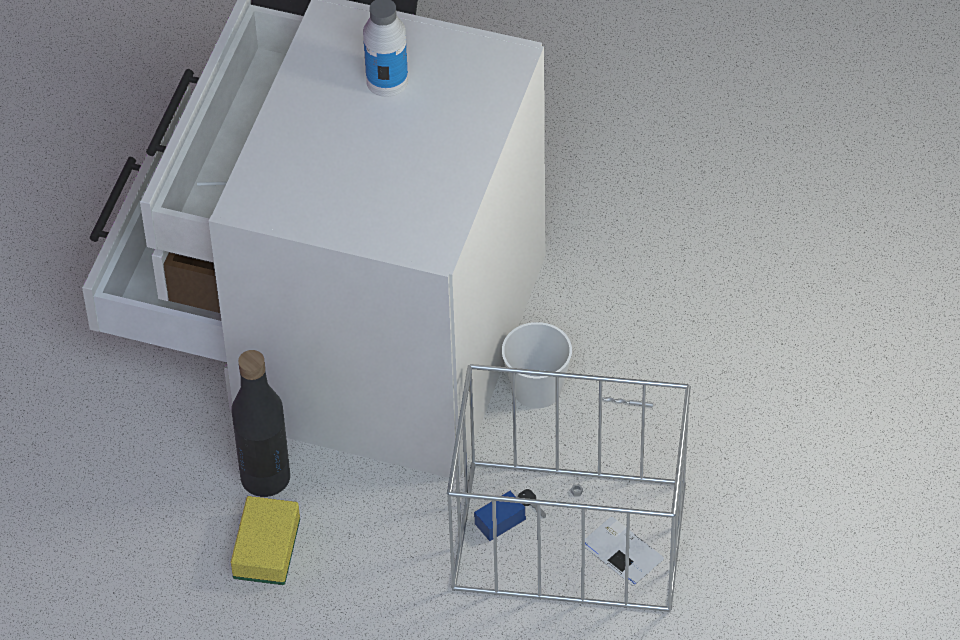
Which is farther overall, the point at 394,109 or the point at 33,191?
the point at 33,191

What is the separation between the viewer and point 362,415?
400.8 cm

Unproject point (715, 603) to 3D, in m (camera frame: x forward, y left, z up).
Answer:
(3.940, -0.273, -0.328)

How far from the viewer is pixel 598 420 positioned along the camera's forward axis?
12.991 feet

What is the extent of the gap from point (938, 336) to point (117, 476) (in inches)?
39.95

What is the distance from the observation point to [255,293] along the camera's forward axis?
12.730 feet

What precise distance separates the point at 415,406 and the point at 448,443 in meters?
0.070

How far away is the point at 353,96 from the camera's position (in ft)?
12.821

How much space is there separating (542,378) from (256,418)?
356mm

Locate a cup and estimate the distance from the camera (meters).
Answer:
[537,354], 4.128 meters

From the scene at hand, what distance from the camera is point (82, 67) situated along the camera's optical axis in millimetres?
4466

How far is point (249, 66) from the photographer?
4.063 m

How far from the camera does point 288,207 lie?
12.497 feet

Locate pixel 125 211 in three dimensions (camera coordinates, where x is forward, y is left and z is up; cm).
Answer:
(407.1, 42.4, 13.0)

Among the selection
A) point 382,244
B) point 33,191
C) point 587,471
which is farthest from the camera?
point 33,191

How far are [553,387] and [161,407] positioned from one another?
478 millimetres

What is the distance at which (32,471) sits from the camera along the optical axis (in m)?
4.073

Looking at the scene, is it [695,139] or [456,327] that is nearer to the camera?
[456,327]

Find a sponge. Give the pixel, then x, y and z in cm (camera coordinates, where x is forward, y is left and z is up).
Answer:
[265,540], at (396.2, 25.0, -25.7)
